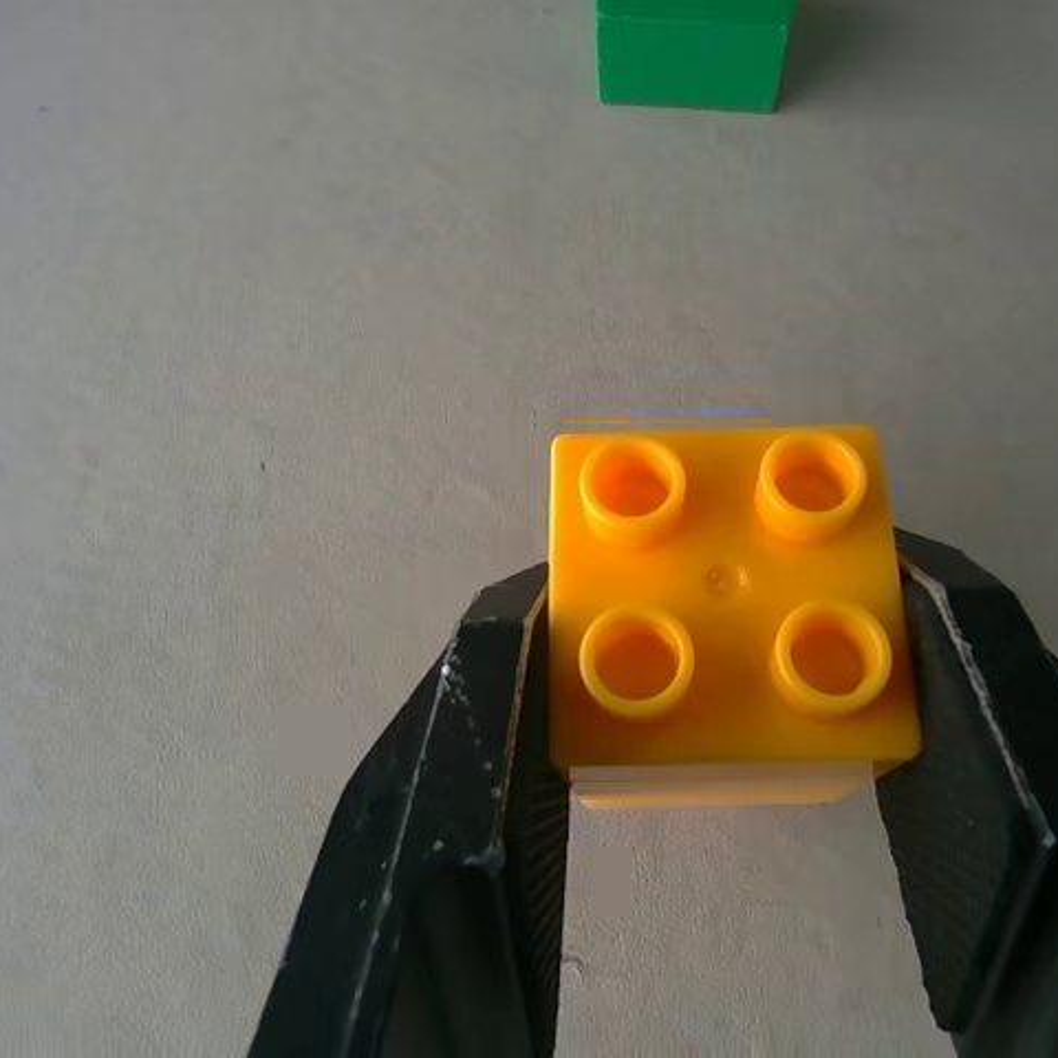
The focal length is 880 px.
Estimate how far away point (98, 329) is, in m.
0.159
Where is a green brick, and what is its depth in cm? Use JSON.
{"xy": [666, 54], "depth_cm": 15.9}
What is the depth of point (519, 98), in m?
0.174
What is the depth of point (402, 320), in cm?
15.9
